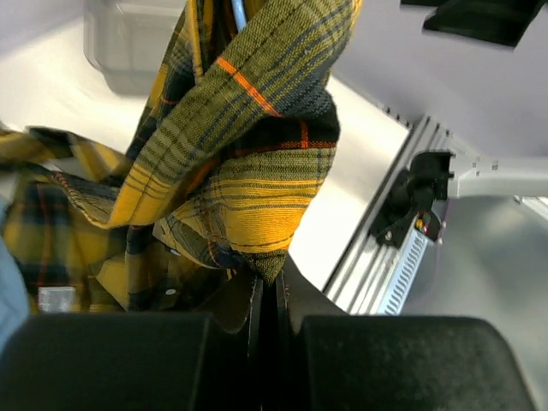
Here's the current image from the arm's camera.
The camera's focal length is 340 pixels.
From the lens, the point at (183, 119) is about 9 cm away.
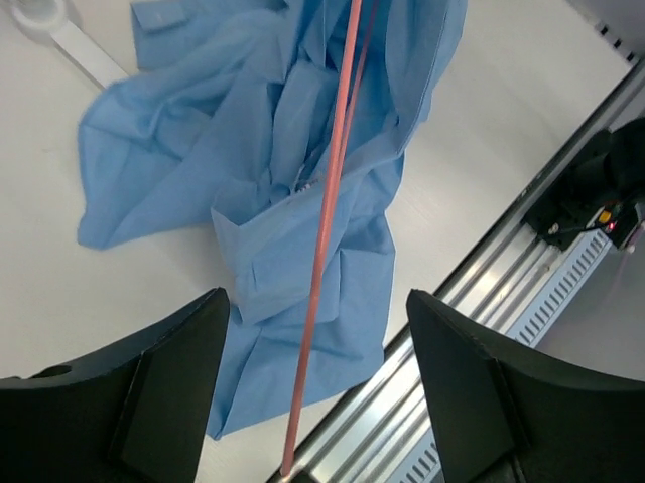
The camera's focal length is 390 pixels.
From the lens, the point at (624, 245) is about 53 cm away.
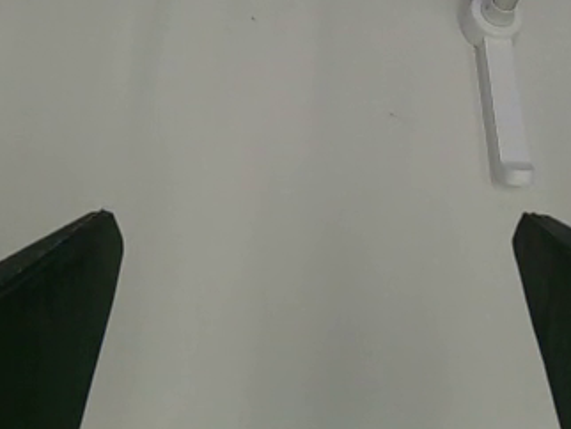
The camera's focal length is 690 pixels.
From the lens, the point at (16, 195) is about 56 cm away.
